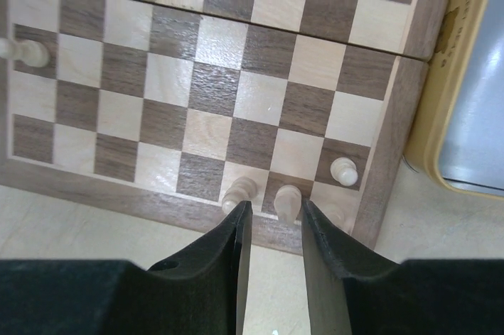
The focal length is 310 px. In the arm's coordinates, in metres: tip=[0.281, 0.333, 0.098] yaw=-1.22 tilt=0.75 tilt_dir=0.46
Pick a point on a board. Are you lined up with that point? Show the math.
Board: pixel (180, 101)
Going straight down, the gripper lands at: (286, 184)
Gap right in the picture: about -0.069 m
Gap up in the picture: about 0.056 m
Picture right, in the arm's axes = (cos(yaw), sin(yaw)) = (cos(-1.22), sin(-1.22)) = (0.344, -0.939)
Picture up, in the arm's axes = (-sin(yaw), cos(yaw)) = (0.939, 0.344)
Move = gap right * picture right + gap up * picture up = -0.069 * (0.344, -0.939) + 0.056 * (0.939, 0.344) = (0.029, 0.084) m
Target = tip + move = (0.281, 0.333) + (0.029, 0.084) = (0.310, 0.417) m
Distance to move = sqrt(0.029^2 + 0.084^2) = 0.089 m
Lined up (within 0.02 m)? 0.089 >= 0.02, so no
